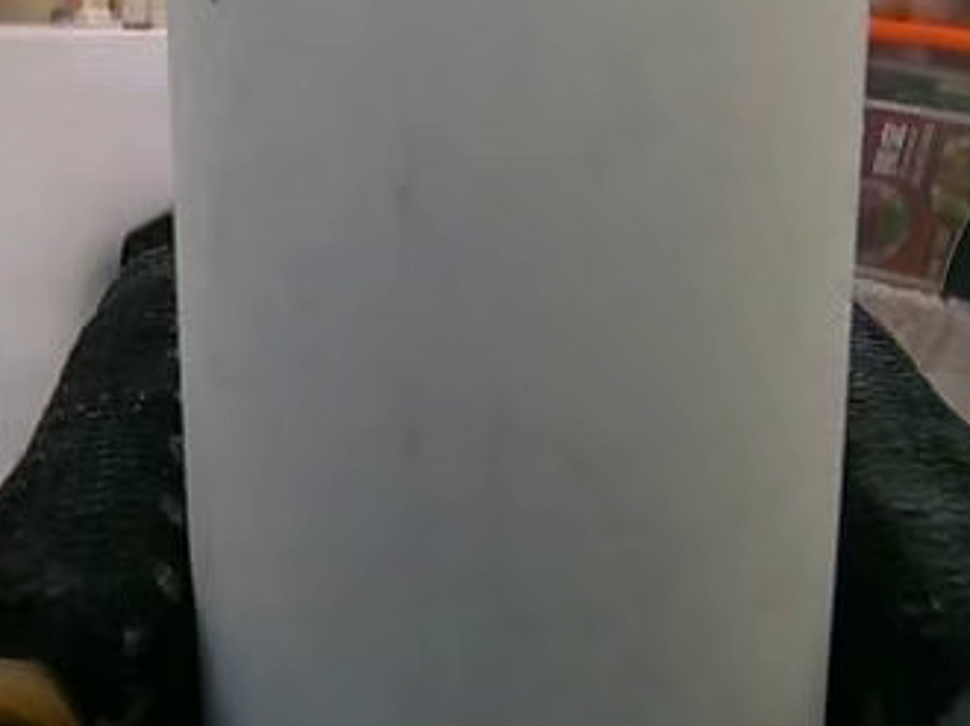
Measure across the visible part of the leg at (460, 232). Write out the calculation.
Actual span ≈ 3.4 cm
Endpoints: (177, 232), (853, 232)
Span in the image = 853 - 177 = 676 px
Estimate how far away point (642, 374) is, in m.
0.05
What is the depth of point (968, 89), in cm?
106.9
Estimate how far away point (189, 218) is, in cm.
6.1
